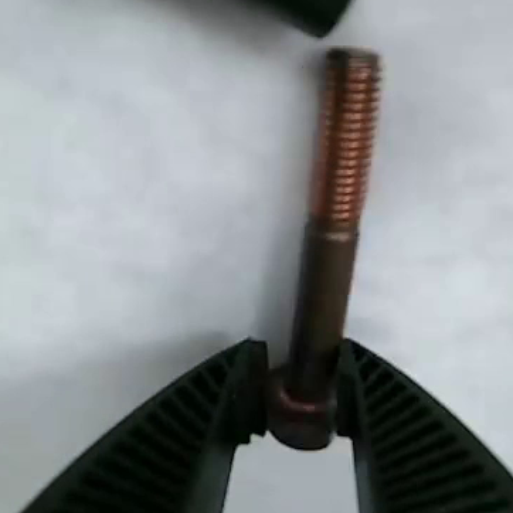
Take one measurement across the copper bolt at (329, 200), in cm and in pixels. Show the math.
Real span ≈ 7.8 cm
Opposite edges: (294, 448), (351, 48)
Span in the image = √((351 - 294)² + (448 - 48)²) = 404 px
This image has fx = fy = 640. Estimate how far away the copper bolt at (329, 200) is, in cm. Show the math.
Depth = focal length × real span / span in the image = 640 × 7.8 / 404 = 12.4 cm
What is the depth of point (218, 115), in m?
0.107
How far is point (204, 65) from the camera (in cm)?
10.3
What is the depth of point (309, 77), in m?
0.107
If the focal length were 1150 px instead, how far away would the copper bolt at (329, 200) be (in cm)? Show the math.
Depth = focal length × real span / span in the image = 1150 × 7.8 / 404 = 22.2 cm
